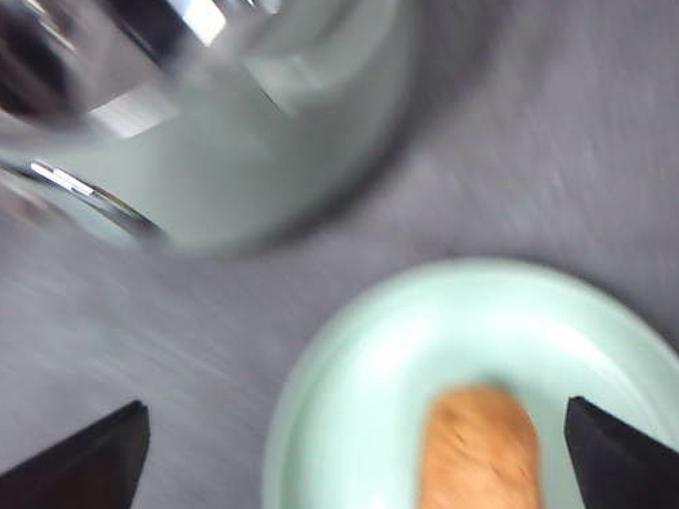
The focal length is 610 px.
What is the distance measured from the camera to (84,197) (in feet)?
0.952

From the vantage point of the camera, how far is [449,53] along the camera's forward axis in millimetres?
364

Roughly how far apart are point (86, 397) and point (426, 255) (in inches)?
8.83

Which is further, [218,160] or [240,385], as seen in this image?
[240,385]

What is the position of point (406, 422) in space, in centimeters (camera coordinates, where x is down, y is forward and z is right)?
(8.2, 29.4, 3.2)

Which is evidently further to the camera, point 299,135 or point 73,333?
point 73,333

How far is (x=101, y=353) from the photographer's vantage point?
383 millimetres

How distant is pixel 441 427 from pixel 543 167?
0.504 ft

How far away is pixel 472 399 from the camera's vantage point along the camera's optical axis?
247mm

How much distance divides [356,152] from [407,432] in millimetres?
144

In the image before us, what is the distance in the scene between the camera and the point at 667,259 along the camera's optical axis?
28.2 centimetres

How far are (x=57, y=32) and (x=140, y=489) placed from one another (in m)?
0.268

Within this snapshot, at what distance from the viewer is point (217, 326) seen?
0.358 metres

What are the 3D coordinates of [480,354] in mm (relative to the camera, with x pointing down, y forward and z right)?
(49, 291, 68)

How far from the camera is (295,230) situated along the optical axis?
0.361 meters

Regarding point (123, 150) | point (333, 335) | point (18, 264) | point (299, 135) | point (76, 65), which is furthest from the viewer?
point (18, 264)

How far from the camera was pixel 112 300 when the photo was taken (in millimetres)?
394

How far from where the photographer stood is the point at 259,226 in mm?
325

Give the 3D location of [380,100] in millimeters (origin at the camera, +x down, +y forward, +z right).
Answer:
(-77, 307, 21)

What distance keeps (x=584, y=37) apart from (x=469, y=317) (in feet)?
0.560

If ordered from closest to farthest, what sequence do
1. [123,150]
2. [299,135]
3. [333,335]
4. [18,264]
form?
[123,150] → [299,135] → [333,335] → [18,264]

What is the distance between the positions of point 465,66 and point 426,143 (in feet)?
0.171

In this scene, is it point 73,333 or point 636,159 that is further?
point 73,333
